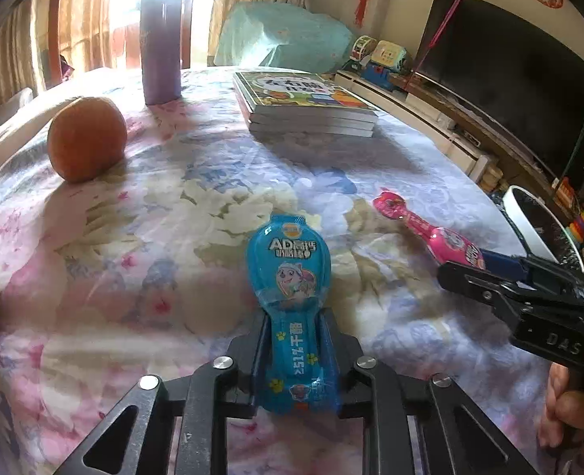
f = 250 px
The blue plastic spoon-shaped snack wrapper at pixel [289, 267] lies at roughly 0.11 m from the camera.
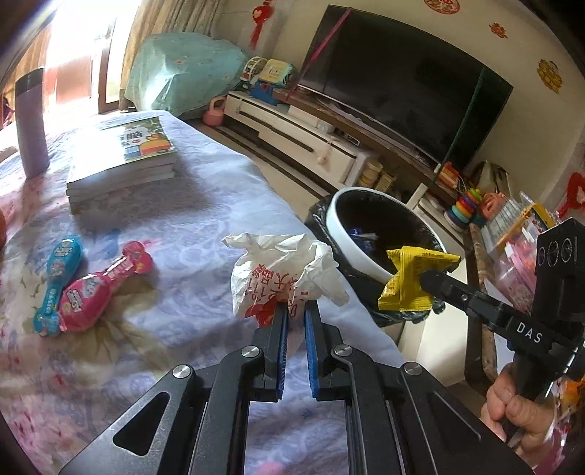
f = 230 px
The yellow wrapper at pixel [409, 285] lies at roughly 0.15 m from the camera.
